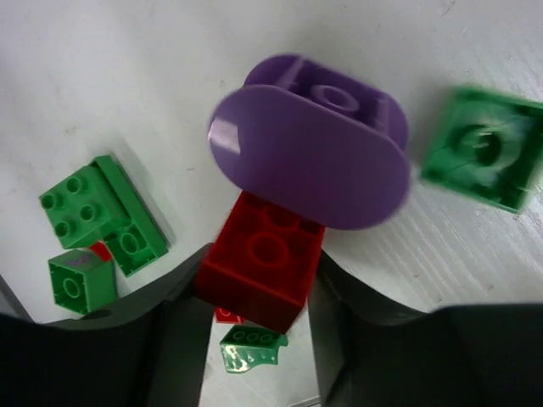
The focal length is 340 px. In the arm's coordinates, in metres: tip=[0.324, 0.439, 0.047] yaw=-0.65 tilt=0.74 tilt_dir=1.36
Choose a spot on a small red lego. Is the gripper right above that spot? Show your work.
Small red lego: pixel (257, 270)
Going straight down, the gripper lands at: (274, 239)
Offset right in the picture ≈ 0.020 m (as if seen from straight overhead; perspective puts the point's pixel left of the landing spot)
Offset up in the picture ≈ 0.013 m (as if seen from straight overhead; perspective puts the point's pixel below the landing spot)
Picture right, in the arm's axes = (cos(yaw), sin(yaw)) = (cos(-0.65), sin(-0.65)) = (0.796, -0.605)
Picture up, in the arm's axes = (-sin(yaw), cos(yaw)) = (0.605, 0.796)
Move = offset right × picture right + offset up × picture up = 0.020 × (0.796, -0.605) + 0.013 × (0.605, 0.796) = (0.024, -0.002) m
Target = tip + move = (0.324, 0.439) + (0.024, -0.002) = (0.348, 0.437) m
Length of the move = √(0.024² + (-0.002)²) = 0.024 m
Lined up (within 0.02 m)? 0.024 ≥ 0.02, so no
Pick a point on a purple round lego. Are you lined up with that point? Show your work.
Purple round lego: pixel (310, 139)
Going straight down, the gripper lands at: (274, 239)
Offset right in the picture ≈ 0.034 m
Offset up in the picture ≈ 0.050 m
Picture right, in the arm's axes = (cos(yaw), sin(yaw)) = (cos(-0.65), sin(-0.65)) = (0.796, -0.605)
Picture up, in the arm's axes = (-sin(yaw), cos(yaw)) = (0.605, 0.796)
Move = offset right × picture right + offset up × picture up = 0.034 × (0.796, -0.605) + 0.050 × (0.605, 0.796) = (0.057, 0.019) m
Target = tip + move = (0.324, 0.439) + (0.057, 0.019) = (0.381, 0.458) m
Length of the move = √(0.057² + 0.019²) = 0.060 m
Lined up (within 0.02 m)? 0.060 ≥ 0.02, so no
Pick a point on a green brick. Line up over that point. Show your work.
Green brick: pixel (81, 279)
Going straight down, the gripper lands at: (274, 239)
Offset right in the picture ≈ -0.119 m
Offset up in the picture ≈ -0.033 m
Picture right, in the arm's axes = (cos(yaw), sin(yaw)) = (cos(-0.65), sin(-0.65)) = (0.796, -0.605)
Picture up, in the arm's axes = (-sin(yaw), cos(yaw)) = (0.605, 0.796)
Move = offset right × picture right + offset up × picture up = -0.119 × (0.796, -0.605) + (-0.033) × (0.605, 0.796) = (-0.115, 0.046) m
Target = tip + move = (0.324, 0.439) + (-0.115, 0.046) = (0.209, 0.485) m
Length of the move = √((-0.115)² + 0.046²) = 0.124 m
Already lined up (within 0.02 m)? 0.124 ≥ 0.02, so no
